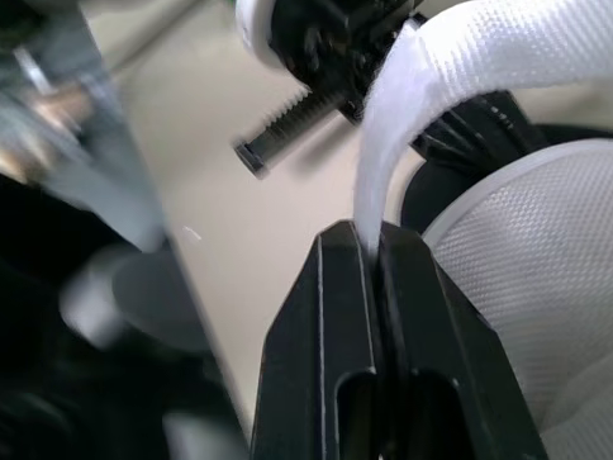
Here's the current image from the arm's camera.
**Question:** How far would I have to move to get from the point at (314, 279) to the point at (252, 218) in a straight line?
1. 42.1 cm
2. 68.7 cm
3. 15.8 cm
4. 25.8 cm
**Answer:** 3. 15.8 cm

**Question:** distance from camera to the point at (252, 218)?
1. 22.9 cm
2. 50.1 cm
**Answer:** 1. 22.9 cm

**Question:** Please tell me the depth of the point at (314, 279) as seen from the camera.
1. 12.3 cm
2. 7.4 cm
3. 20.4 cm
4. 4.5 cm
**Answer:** 2. 7.4 cm

